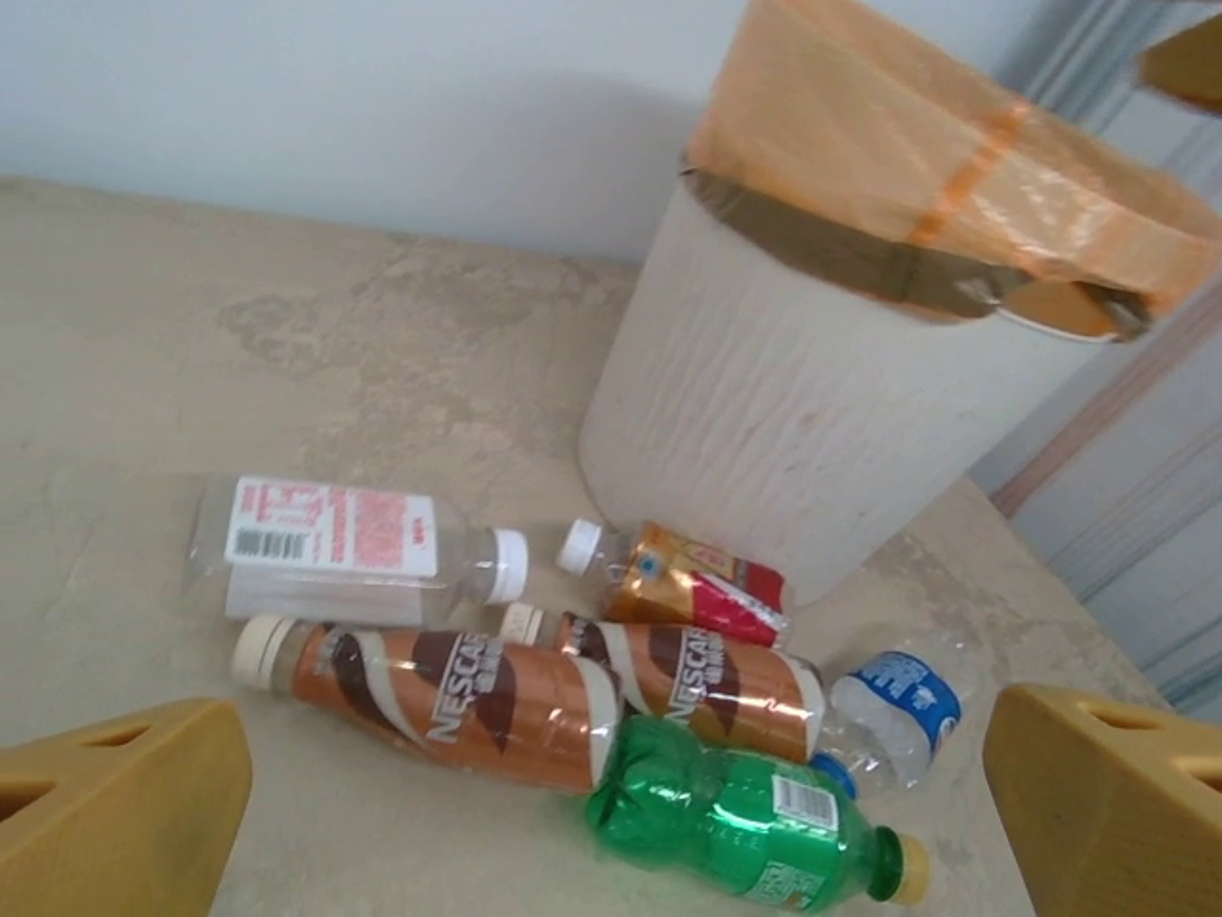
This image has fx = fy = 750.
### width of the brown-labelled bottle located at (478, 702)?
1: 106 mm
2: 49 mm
2

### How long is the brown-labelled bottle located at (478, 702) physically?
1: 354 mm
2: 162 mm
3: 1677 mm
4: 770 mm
2

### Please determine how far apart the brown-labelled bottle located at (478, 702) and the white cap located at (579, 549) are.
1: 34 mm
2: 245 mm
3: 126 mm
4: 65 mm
3

